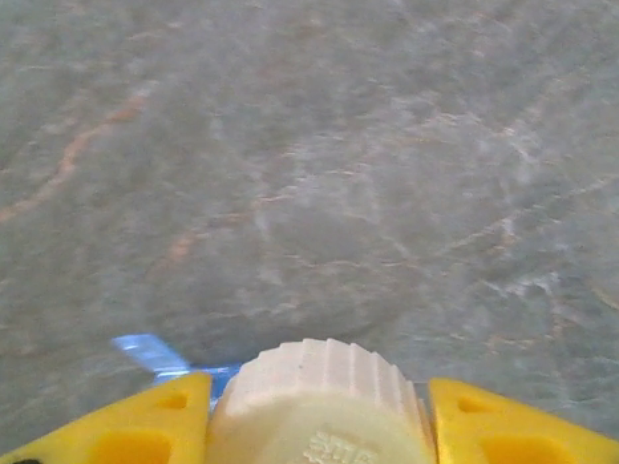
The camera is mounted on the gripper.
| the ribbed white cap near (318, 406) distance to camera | 8cm |
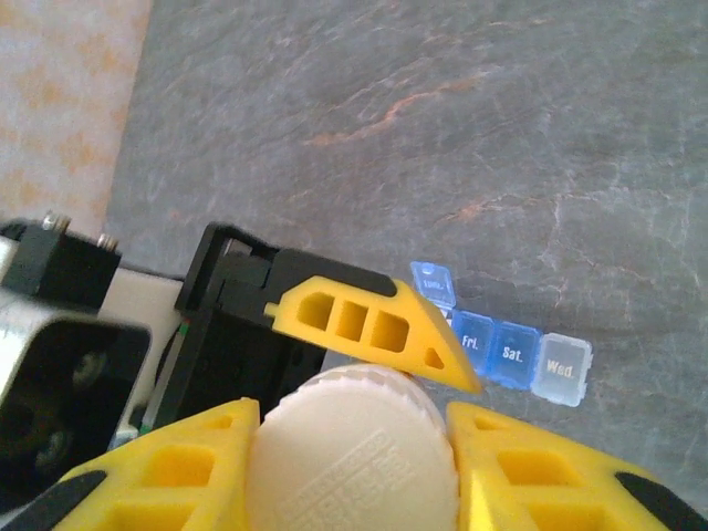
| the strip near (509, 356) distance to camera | 28cm |
